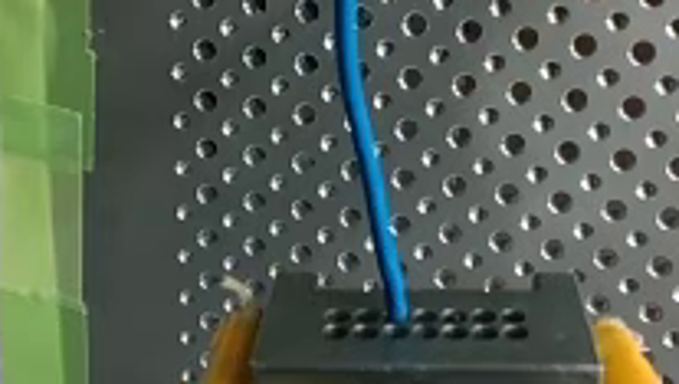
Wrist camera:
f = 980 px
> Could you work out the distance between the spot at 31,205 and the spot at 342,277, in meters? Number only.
0.137
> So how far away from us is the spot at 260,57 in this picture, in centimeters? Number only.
37.5
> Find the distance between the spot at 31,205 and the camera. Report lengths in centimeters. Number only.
42.7
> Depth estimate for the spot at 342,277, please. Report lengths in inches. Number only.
15.7
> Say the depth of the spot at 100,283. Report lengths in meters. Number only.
0.433
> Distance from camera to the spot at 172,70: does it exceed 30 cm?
yes
